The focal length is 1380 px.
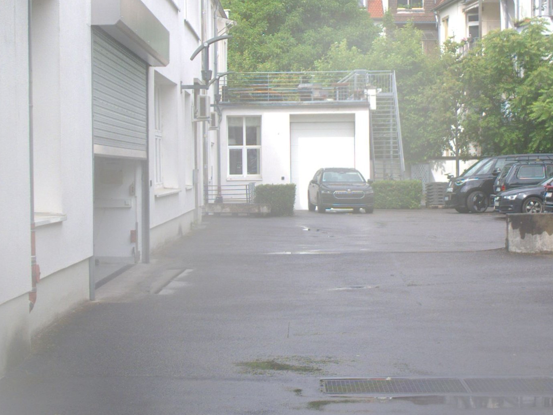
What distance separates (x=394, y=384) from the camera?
408 inches

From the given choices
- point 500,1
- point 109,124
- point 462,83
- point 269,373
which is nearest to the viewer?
point 269,373

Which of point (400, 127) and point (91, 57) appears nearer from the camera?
point (91, 57)

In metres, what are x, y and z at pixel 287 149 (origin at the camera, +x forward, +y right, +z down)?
(51.69, 0.41, -2.16)

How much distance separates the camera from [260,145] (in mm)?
52106

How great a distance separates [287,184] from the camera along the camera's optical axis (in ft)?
170

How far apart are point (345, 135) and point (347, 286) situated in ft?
111

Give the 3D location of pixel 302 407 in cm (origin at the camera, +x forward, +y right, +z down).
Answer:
(934, 18, 134)

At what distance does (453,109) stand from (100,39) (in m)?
43.1

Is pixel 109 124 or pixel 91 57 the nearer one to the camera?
pixel 91 57

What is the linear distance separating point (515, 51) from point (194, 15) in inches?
1206

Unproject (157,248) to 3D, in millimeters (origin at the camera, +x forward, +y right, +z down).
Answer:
(22531, -1935, 661)

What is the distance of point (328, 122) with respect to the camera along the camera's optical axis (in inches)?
2059

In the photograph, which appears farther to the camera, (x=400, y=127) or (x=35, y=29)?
(x=400, y=127)

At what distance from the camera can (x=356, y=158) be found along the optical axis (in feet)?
172

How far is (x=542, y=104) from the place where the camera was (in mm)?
57125

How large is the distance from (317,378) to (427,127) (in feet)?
171

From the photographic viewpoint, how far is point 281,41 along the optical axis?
3098 inches

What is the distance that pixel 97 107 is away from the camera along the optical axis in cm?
1570

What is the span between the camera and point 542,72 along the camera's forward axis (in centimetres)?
5704

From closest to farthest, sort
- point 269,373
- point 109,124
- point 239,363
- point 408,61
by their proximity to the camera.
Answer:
point 269,373 < point 239,363 < point 109,124 < point 408,61

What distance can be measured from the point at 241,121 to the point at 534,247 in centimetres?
3036

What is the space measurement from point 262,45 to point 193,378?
68.8 m
